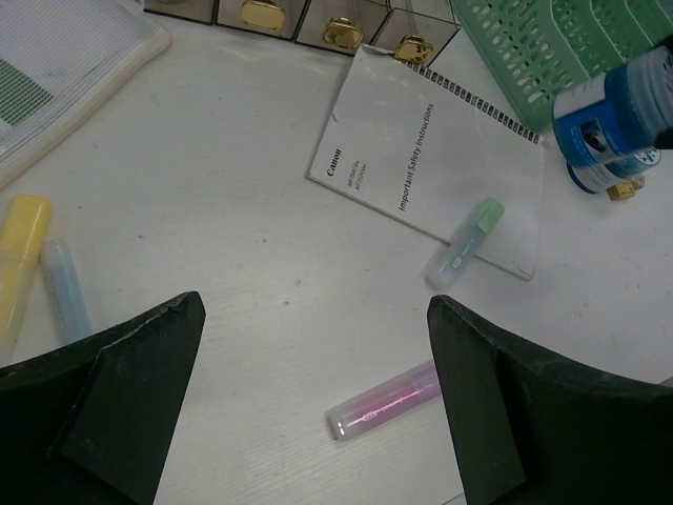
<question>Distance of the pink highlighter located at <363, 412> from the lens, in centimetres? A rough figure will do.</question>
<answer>32 centimetres</answer>
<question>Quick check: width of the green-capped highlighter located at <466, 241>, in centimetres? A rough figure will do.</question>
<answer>3 centimetres</answer>
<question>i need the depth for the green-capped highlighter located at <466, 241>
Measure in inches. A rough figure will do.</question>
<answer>16 inches</answer>
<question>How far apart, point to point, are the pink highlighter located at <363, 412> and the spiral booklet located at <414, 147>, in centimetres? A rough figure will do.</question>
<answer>26 centimetres</answer>
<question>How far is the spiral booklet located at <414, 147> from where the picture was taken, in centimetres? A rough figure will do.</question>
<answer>42 centimetres</answer>
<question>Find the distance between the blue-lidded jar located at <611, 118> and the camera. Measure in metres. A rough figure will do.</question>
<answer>0.29 metres</answer>
